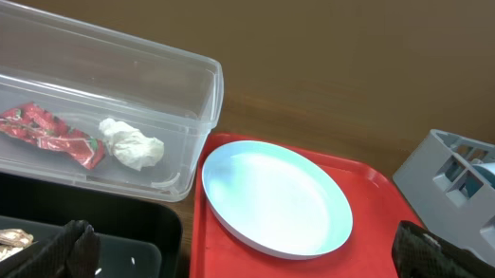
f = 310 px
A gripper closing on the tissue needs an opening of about 6 centimeters.
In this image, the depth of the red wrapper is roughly 29 centimeters.
